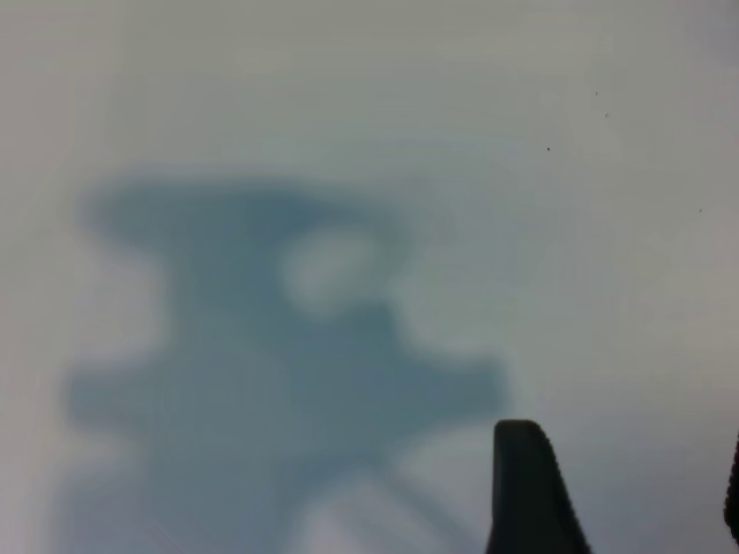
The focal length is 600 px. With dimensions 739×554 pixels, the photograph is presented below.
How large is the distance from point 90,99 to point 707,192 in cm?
27.7

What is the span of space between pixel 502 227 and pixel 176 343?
0.480 feet

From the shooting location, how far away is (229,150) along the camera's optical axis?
0.872ft

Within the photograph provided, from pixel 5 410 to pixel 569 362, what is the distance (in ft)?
0.75

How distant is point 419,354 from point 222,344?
8.1 cm

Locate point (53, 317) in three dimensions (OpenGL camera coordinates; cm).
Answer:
(-13.3, -2.3, -24.7)

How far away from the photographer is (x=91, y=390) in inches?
9.41

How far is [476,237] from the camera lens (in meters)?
0.26

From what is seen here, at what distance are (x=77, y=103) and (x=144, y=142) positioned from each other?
0.04 metres

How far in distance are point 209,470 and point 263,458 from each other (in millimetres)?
21

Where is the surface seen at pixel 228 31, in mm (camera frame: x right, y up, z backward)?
(-69, 107, -279)

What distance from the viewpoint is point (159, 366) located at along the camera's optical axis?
242mm

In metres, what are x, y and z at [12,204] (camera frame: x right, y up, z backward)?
(-0.156, 0.024, -0.258)

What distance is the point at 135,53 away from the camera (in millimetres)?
275

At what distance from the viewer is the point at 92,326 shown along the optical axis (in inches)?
9.68

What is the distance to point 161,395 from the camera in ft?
0.79

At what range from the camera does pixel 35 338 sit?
0.24 m

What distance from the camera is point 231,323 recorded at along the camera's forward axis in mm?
247
